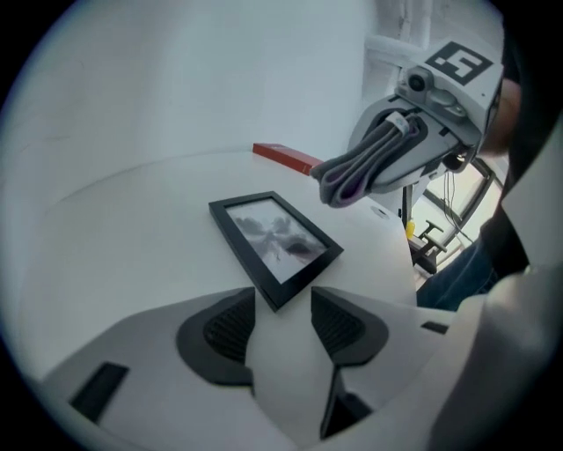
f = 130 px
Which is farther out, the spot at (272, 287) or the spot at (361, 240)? the spot at (361, 240)
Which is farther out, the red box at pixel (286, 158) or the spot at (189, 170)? the red box at pixel (286, 158)
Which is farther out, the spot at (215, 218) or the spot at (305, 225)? the spot at (305, 225)
